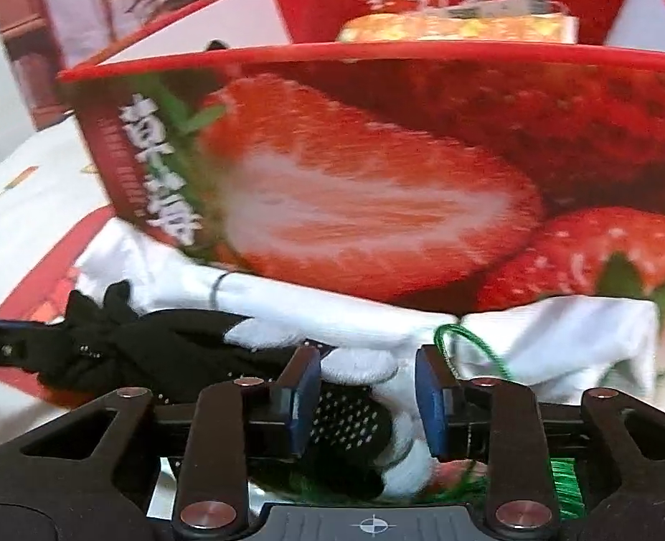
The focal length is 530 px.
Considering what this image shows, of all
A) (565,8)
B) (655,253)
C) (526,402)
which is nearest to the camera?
(526,402)

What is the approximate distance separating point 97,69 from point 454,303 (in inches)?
7.98

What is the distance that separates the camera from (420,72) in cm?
16.6

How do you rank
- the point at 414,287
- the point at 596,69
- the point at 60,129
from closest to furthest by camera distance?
the point at 596,69
the point at 414,287
the point at 60,129

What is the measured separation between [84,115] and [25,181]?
0.930ft

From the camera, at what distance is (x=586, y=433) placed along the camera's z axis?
0.264ft

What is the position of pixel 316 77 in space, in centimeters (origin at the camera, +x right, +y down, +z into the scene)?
(-0.6, -6.9, 18.5)

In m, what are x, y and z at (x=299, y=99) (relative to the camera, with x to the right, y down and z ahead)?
(-0.013, -0.064, 0.194)

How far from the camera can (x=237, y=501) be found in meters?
0.062

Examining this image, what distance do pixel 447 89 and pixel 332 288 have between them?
0.121 meters

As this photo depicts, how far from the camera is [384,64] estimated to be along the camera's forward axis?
6.68 inches

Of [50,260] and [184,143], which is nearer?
[184,143]

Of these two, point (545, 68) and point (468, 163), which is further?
point (468, 163)

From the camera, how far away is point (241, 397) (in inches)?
3.58

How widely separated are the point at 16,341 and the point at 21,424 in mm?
68

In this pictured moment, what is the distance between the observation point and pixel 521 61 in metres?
0.148

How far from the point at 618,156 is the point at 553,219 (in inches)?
1.39

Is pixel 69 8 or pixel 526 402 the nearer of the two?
pixel 526 402

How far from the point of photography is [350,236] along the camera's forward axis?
0.230m

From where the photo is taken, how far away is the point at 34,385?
0.842ft

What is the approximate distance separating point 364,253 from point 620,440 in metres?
0.169

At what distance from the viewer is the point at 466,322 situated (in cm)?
21.1

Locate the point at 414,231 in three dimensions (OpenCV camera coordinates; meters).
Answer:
(0.033, -0.016, 0.213)
